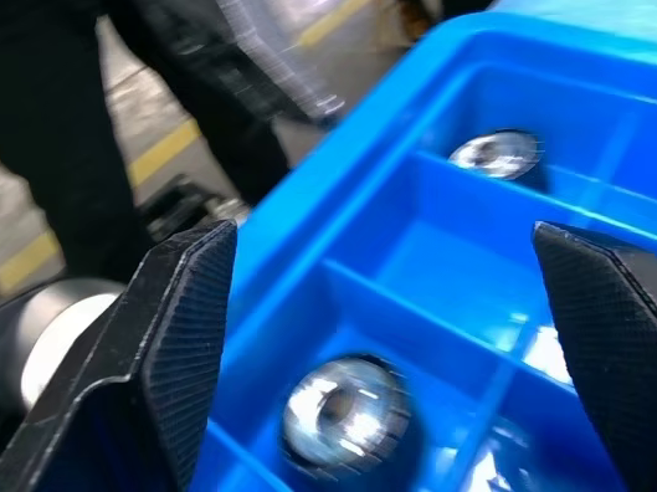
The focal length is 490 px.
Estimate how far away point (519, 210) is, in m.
0.15
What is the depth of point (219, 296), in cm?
8.7
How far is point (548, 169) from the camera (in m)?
0.18
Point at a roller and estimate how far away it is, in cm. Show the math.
Location: (343, 410)
Opposite edges: (298, 465), (391, 372)
Size in pixels = sqrt((391 - 298)^2 + (465 - 372)^2) = 132 px
Physical size: about 3.3 cm
Depth = focal length * physical size / size in pixels = 490 * 3.3 / 132 = 12.2 cm
